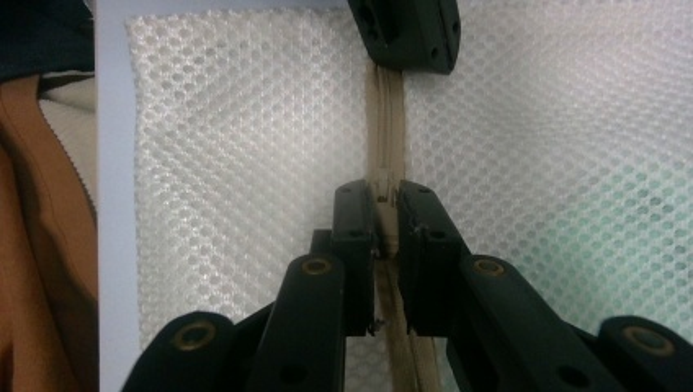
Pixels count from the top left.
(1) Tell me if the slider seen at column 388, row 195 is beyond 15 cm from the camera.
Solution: No
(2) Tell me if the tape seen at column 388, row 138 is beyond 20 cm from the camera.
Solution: No
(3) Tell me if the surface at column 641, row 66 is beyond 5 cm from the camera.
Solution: Yes
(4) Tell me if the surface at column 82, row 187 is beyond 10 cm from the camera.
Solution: Yes
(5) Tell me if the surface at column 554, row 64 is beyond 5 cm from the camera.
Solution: Yes
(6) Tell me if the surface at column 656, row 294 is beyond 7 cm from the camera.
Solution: Yes
